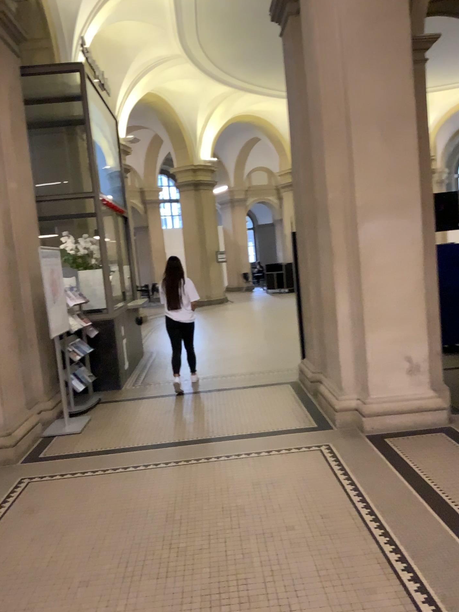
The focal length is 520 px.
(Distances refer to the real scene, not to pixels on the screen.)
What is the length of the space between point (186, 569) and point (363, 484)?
132 cm

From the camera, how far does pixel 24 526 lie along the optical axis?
3.24 meters

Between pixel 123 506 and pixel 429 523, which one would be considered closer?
pixel 429 523

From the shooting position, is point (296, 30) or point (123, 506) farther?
point (296, 30)

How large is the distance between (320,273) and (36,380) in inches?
113

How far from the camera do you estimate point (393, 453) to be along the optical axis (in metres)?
3.82

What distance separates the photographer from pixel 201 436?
4.53 meters

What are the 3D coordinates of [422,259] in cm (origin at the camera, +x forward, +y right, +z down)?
(438, 163, -40)

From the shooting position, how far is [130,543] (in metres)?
2.94

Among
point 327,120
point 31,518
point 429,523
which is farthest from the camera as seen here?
point 327,120

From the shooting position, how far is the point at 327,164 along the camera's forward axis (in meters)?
4.43

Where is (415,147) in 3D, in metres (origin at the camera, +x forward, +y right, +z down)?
(4.25, 1.52, -1.30)

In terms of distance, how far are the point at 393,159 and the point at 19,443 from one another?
3.99 m

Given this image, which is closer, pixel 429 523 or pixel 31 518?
pixel 429 523

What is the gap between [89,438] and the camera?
15.5 ft

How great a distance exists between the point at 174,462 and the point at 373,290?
6.98 ft

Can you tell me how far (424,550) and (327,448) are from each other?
1.46 m

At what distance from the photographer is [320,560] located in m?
2.61

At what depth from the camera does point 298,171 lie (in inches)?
191

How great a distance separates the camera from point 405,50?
163 inches

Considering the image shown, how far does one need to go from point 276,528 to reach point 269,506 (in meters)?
0.26

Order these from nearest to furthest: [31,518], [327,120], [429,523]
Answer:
[429,523]
[31,518]
[327,120]

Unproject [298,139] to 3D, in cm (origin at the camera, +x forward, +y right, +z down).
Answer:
(473, 63, -151)
